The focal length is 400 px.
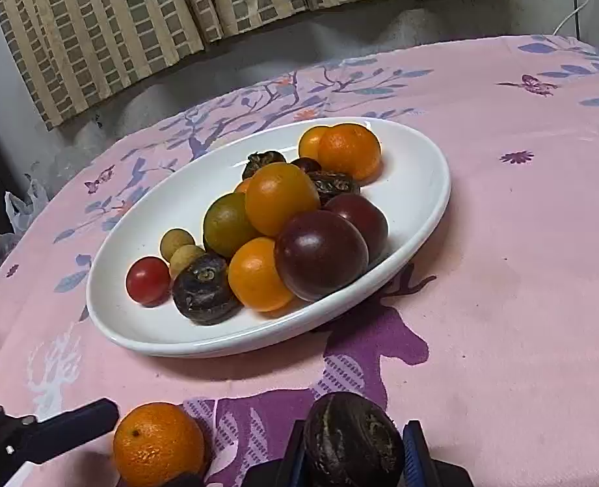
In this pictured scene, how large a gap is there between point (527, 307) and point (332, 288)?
0.092 metres

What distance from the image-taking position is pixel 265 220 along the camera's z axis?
197 millimetres

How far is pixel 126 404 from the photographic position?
20.4 cm

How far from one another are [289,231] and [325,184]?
0.284 feet

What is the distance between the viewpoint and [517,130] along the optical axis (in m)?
0.298

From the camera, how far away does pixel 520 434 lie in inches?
4.74

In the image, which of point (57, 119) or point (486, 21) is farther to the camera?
point (57, 119)

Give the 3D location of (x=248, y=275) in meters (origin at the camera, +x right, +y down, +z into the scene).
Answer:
(-0.026, 0.015, 0.199)

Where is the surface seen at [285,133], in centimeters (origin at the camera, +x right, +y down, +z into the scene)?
(-1.5, -10.3, 36.4)

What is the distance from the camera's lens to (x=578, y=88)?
0.342m

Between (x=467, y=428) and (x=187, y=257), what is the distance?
187mm

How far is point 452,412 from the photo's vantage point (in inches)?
5.49

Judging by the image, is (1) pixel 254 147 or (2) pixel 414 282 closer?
(2) pixel 414 282

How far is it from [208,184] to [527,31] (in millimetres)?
990

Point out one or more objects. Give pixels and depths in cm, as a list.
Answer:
- dark brown fruit (352, 452): 9.0 cm
- plate (421, 181): 25.0 cm

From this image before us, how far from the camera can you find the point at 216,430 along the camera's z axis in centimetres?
17.3

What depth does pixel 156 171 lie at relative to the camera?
1.610ft

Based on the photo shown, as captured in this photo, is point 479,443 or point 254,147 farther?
point 254,147
